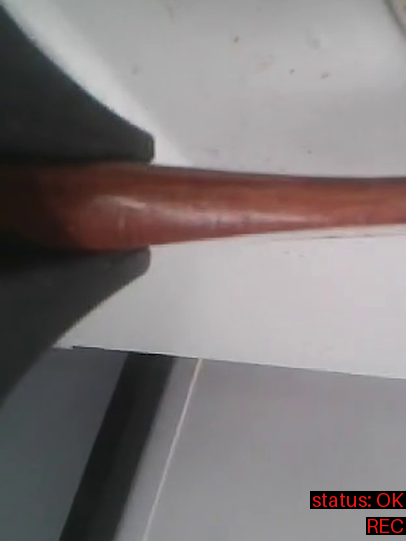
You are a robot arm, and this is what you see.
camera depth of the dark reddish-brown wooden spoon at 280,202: 10.1 centimetres
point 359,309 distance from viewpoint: 53.1 centimetres
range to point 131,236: 10.2 centimetres
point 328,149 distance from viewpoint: 35.2 centimetres
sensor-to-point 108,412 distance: 124.1 centimetres
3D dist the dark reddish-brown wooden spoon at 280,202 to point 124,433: 116.4 centimetres
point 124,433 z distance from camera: 121.5 centimetres
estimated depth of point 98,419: 120.6 centimetres
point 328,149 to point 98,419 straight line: 95.2 centimetres
